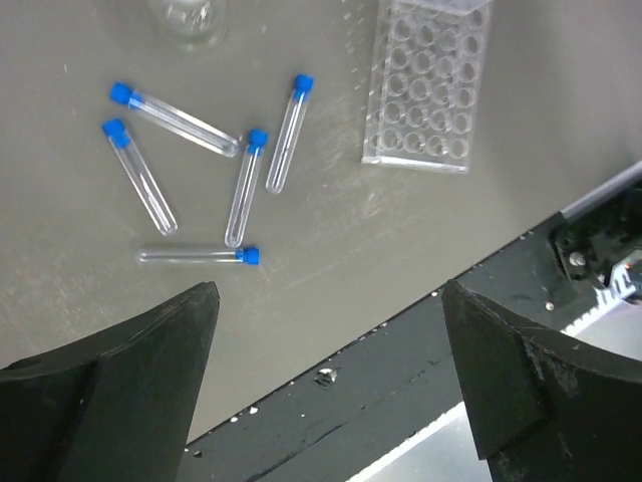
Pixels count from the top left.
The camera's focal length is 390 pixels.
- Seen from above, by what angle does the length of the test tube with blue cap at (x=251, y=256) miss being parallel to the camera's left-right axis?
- 2°
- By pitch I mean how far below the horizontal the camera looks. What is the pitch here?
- 73°
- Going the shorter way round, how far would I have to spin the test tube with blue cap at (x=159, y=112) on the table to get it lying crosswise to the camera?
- 27°
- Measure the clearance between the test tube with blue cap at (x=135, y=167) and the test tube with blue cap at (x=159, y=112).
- 9 mm
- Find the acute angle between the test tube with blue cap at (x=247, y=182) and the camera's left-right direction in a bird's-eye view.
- 75°
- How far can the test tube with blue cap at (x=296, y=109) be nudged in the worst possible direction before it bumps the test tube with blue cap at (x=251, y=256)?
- 43 mm
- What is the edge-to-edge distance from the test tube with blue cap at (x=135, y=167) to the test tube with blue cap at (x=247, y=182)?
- 34 mm
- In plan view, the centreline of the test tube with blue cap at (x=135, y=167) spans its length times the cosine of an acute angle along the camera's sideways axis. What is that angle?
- 67°
